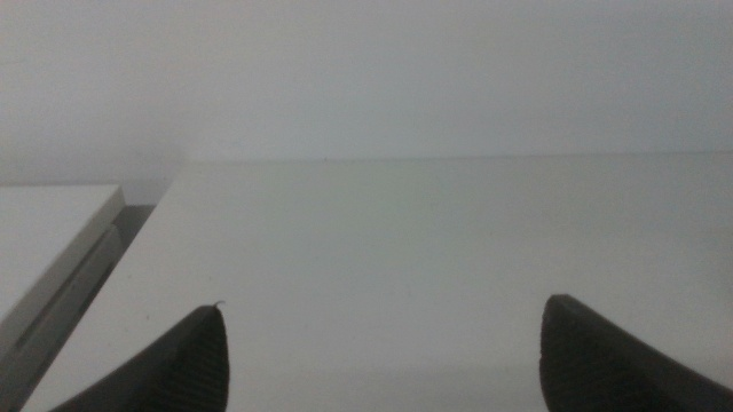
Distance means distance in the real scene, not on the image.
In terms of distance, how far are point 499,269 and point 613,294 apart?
0.086m

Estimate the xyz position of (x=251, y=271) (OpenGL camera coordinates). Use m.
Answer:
(-0.095, -0.055, -0.432)

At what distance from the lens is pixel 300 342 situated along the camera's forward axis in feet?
1.186

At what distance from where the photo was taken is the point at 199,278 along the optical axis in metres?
0.427

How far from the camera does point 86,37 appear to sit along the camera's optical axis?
1.801 ft

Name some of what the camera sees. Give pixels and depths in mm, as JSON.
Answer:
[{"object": "ledge", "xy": [52, 246], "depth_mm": 466}]

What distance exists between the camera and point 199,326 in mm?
105

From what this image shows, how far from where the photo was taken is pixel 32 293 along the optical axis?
0.415 m

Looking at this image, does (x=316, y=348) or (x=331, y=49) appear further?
(x=331, y=49)

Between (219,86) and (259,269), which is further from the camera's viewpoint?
(219,86)

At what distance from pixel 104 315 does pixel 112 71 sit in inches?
11.82

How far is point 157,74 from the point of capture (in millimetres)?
571

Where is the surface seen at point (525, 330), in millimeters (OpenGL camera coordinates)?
(114, -89, -374)

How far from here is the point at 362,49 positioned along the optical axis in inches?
22.09

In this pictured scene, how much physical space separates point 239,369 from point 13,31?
1.494 ft

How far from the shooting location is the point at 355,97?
0.587 m

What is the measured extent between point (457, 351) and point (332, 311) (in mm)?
96

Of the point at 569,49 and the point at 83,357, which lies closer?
the point at 83,357
